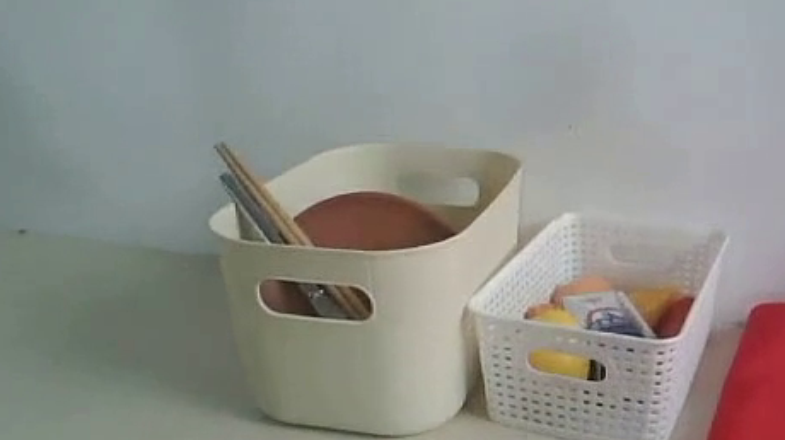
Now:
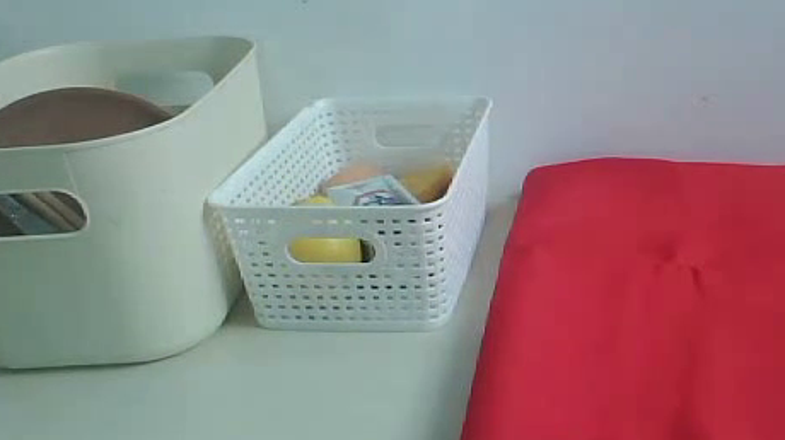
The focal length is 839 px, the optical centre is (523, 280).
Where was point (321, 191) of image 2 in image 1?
[557, 299]
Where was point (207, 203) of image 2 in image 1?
[466, 308]
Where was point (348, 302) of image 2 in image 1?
[573, 413]
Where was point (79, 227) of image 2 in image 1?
[364, 318]
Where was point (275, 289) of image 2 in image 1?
[510, 389]
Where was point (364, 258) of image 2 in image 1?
[594, 376]
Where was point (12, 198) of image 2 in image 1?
[318, 287]
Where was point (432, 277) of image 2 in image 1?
[655, 405]
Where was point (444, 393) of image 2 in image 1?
out of view
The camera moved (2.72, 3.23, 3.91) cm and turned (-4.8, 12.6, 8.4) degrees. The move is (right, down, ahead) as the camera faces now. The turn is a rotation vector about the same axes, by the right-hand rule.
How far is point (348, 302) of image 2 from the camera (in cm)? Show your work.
Same point in image 1: (573, 413)
Lens distortion: small
With the camera's turn undone = (573, 413) rotated by (4.8, -12.6, -8.4) degrees = (402, 347)
Parallax in x = 402 − 348 = 54 px
Pixels from centre = 402 − 523 = -121 px
Depth = (focal length × move right − pixels from centre × move ahead) / parallax = (839 × 2.72 − (-121) × 3.91) / 54 = (2282.08 − (-473.11)) / 54 = 2755.19 / 54 = 51.0 cm
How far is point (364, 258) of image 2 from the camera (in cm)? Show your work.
Same point in image 1: (594, 376)
Lens distortion: small
With the camera's turn undone = (594, 376) rotated by (4.8, -12.6, -8.4) degrees = (417, 308)
Parallax in x = 417 − 364 = 53 px
Pixels from centre = 417 − 523 = -106 px
Depth = (focal length × move right − pixels from centre × move ahead) / parallax = (839 × 2.72 − (-106) × 3.91) / 53 = (2282.08 − (-414.46)) / 53 = 2696.54 / 53 = 50.9 cm
